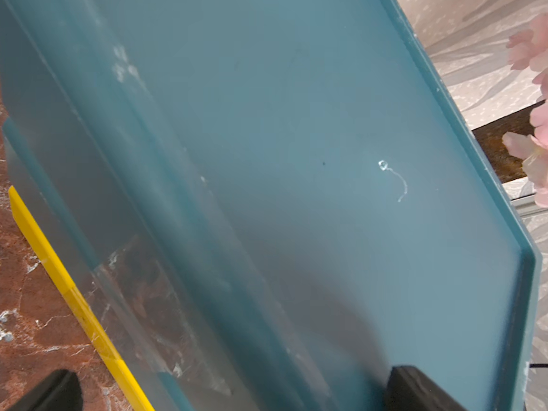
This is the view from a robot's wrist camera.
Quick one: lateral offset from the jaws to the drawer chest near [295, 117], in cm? 2.2 right
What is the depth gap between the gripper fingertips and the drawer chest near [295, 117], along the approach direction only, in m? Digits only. 0.050
